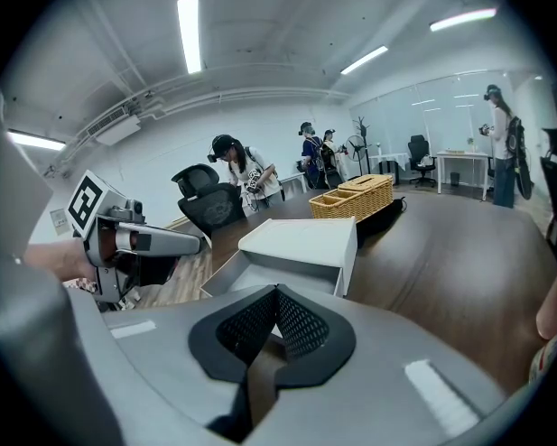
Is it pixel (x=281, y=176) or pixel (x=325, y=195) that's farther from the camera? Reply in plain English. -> My answer is pixel (x=281, y=176).
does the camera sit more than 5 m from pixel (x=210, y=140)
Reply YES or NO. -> NO.
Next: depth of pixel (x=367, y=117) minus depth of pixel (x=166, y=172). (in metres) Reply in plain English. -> My estimate is 0.57 m.
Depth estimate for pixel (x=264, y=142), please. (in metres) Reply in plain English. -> 2.85 m from the camera.
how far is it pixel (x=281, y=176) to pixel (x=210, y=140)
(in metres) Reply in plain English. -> My estimate is 1.78 m.
